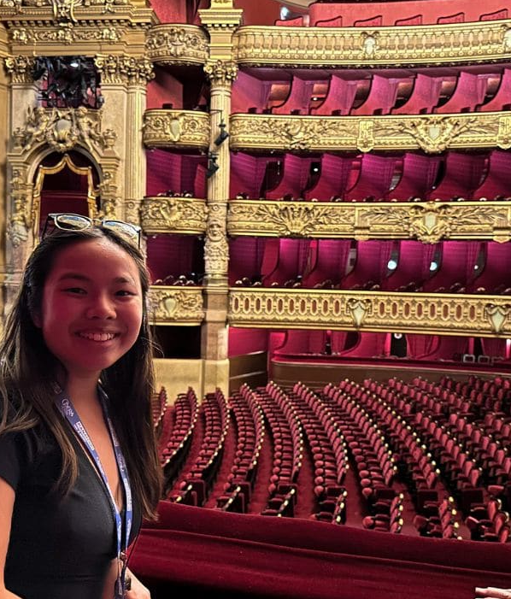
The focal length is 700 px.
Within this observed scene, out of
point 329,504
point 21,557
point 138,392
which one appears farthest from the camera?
point 329,504

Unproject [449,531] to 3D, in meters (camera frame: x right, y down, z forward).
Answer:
(0.72, 0.87, 2.59)

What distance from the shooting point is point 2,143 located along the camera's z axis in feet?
24.9

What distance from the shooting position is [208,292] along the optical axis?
751 centimetres

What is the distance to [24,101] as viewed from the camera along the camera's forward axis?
7.57 metres

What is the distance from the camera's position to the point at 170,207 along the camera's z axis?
7.42 m

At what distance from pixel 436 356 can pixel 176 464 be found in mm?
4878

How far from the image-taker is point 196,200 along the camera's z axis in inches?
294

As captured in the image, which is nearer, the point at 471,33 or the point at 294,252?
the point at 471,33

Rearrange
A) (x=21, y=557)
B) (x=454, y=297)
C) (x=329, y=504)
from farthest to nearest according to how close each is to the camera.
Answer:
1. (x=454, y=297)
2. (x=329, y=504)
3. (x=21, y=557)

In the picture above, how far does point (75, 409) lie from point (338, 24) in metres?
8.68

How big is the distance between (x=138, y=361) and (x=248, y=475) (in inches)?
123

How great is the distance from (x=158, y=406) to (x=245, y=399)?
84cm

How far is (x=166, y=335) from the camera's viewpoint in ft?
25.9

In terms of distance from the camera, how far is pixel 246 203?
7.53m

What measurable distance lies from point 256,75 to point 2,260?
365 cm

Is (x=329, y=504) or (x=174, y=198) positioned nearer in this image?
(x=329, y=504)

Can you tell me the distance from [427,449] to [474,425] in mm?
644

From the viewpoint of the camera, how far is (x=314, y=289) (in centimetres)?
748

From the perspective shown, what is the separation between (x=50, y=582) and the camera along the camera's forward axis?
53cm

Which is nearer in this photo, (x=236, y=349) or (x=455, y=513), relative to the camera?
(x=455, y=513)

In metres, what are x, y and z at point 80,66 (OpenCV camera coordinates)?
(-1.88, -2.51, 7.50)

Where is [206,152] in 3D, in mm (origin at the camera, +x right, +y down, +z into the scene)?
(-545, -1631, 7727)
